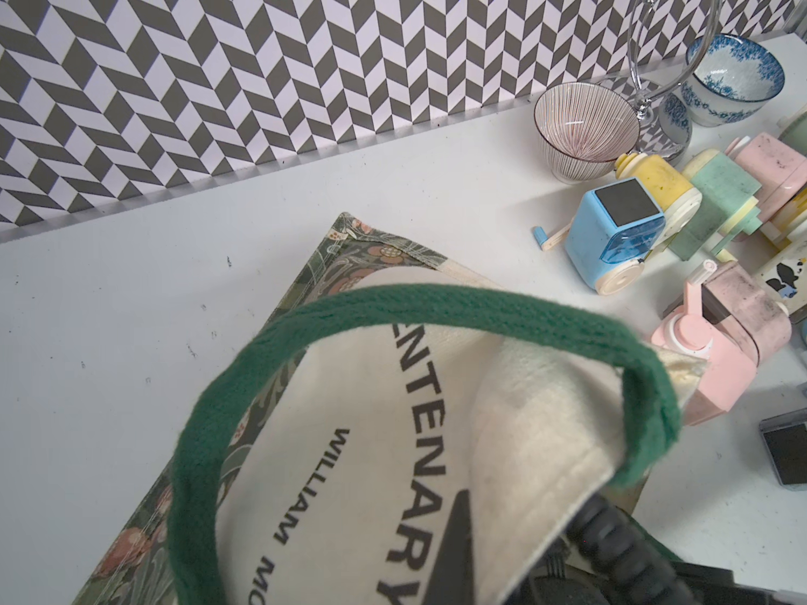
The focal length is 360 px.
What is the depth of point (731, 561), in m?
0.302
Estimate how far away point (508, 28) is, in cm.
45.0
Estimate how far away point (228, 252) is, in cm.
40.4
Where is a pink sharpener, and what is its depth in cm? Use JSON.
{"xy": [763, 155], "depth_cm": 37.1}
